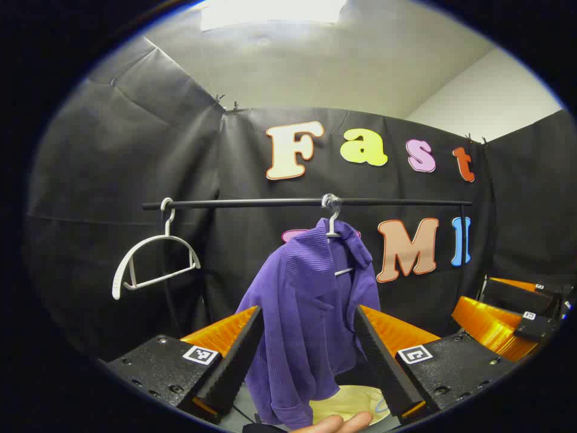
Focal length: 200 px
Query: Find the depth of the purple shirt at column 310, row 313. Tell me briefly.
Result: About 0.275 meters.
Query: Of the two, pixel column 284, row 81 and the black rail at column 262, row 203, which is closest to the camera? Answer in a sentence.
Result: Pretty sure it's the black rail at column 262, row 203.
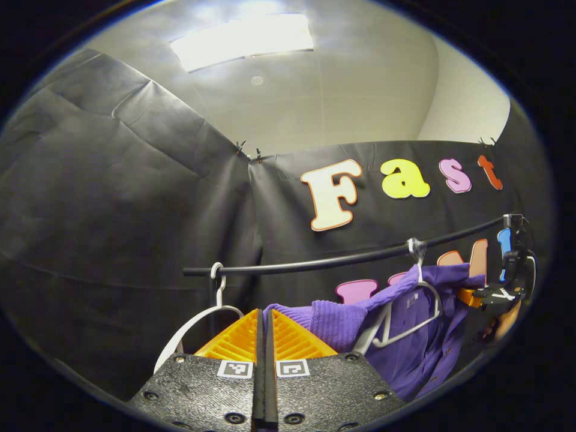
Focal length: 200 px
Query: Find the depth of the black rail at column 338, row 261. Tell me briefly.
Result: About 0.280 meters.
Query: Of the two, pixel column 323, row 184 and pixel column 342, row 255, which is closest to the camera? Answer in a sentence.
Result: Pretty sure it's pixel column 342, row 255.
